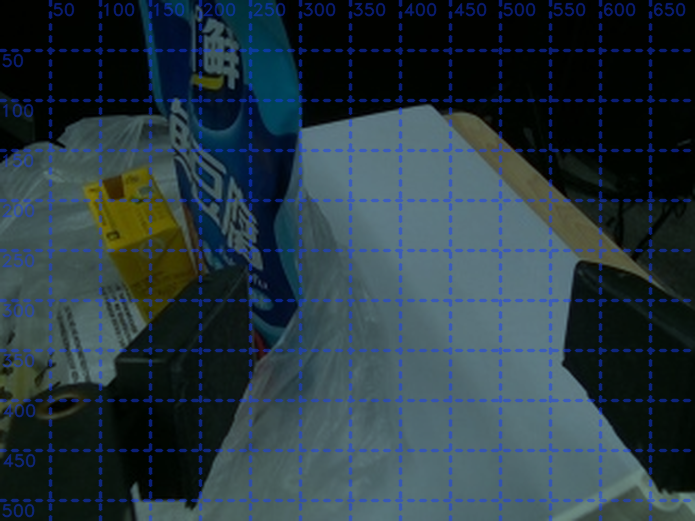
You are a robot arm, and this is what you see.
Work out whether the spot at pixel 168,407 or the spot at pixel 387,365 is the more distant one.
the spot at pixel 387,365
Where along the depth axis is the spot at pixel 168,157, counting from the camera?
approximately 32.7 cm
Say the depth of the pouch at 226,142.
approximately 21.3 cm
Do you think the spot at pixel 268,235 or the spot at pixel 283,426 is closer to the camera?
the spot at pixel 268,235
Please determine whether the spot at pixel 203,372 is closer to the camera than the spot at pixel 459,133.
yes
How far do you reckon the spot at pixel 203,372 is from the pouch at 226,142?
approximately 15.8 cm
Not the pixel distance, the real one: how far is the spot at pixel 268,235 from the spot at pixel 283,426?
approximately 10.1 cm
